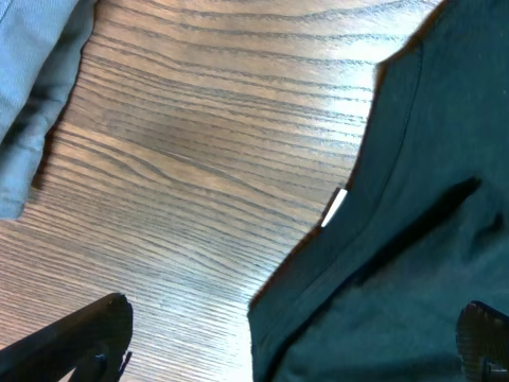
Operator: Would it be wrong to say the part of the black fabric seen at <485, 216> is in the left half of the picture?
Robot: yes
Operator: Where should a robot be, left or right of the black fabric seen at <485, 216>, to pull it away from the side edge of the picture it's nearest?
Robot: left
